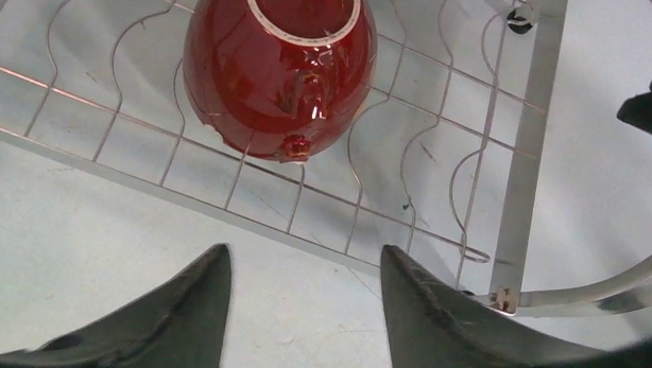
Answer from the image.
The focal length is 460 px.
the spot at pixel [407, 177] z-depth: 35.2 cm
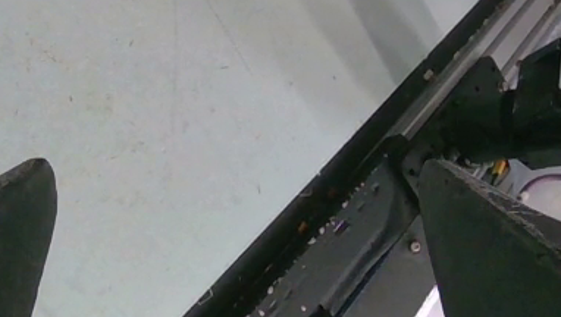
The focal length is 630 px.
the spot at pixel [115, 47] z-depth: 41.9 cm
